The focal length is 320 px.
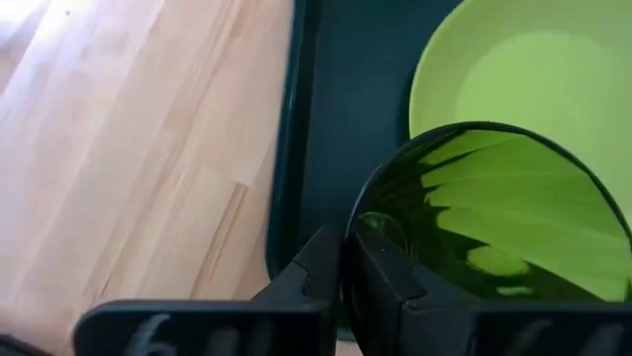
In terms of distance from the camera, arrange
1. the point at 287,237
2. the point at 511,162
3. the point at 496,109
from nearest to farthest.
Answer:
the point at 511,162 < the point at 287,237 < the point at 496,109

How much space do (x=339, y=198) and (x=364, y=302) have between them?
0.174m

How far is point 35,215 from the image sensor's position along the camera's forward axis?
0.814ft

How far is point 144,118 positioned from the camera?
26.1 centimetres

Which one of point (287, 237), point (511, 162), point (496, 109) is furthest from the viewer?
point (496, 109)

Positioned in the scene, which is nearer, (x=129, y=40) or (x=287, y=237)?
(x=287, y=237)

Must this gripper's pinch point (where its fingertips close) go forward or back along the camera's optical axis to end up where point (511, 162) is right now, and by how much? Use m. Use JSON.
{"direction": "forward", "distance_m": 0.019}

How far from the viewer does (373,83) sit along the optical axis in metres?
0.271

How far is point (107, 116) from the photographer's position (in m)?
0.260

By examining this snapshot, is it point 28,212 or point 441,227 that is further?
point 28,212

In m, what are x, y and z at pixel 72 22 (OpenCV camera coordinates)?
(-0.210, -0.135, 0.270)

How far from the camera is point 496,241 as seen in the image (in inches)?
5.48

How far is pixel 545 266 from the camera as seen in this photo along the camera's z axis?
5.14 inches

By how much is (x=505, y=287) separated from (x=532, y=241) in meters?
0.022

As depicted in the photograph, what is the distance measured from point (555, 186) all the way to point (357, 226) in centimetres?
8.9

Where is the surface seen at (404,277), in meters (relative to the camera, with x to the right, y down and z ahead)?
(0.018, 0.020, 0.067)

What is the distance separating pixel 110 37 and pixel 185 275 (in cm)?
21.0

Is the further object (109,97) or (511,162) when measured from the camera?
(109,97)

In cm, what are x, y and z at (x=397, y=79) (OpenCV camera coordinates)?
(6.8, -8.6, 27.2)

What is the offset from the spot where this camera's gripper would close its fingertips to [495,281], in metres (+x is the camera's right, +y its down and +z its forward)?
(0.066, 0.024, 0.027)

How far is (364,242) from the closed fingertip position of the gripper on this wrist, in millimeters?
24

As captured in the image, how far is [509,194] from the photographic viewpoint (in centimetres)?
13.4

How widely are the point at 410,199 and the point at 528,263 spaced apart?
0.181 ft

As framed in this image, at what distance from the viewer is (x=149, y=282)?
9.62 inches

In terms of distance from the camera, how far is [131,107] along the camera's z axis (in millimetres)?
262

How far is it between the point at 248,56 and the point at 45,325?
0.261 metres

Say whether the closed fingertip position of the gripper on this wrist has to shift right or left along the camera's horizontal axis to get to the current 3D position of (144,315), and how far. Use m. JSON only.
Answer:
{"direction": "left", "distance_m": 0.029}
